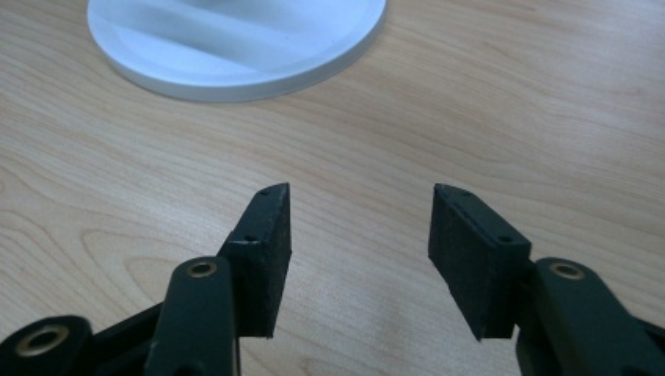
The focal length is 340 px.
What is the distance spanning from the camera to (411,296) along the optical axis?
14.3 cm

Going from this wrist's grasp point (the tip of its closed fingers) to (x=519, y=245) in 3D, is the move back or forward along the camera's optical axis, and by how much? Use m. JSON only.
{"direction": "back", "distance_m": 0.044}

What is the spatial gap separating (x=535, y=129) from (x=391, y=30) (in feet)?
0.378

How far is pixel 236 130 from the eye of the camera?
189mm

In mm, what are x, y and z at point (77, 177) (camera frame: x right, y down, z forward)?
(-129, -5, 172)

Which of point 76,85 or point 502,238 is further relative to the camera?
point 76,85

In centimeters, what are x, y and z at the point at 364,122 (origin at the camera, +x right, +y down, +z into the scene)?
(1.9, -3.6, 19.2)

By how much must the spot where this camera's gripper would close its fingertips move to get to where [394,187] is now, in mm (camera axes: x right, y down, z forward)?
(22, -7, 58)

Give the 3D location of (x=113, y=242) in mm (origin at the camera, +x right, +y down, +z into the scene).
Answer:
(-99, 25, 154)

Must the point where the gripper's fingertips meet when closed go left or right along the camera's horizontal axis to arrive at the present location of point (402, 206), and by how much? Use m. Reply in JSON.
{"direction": "right", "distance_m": 0.025}

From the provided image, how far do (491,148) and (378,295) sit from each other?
0.338ft

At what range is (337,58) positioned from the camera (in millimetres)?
207

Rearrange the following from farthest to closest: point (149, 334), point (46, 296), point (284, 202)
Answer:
point (46, 296)
point (284, 202)
point (149, 334)

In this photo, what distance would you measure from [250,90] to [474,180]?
0.433 feet

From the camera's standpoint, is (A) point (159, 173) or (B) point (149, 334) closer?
(B) point (149, 334)

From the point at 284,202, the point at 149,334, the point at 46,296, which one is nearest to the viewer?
the point at 149,334

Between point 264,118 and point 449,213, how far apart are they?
0.134m

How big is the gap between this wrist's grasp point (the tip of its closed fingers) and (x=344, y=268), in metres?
0.046

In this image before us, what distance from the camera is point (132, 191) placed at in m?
0.168

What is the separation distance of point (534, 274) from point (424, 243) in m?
0.088

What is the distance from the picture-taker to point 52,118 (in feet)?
0.631

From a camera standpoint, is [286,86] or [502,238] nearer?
[502,238]

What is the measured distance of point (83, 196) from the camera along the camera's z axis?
0.545 ft

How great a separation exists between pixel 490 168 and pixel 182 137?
165 millimetres

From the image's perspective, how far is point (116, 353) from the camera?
2.37 inches

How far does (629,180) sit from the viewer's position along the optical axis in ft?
0.569

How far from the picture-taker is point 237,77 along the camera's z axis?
0.196 meters
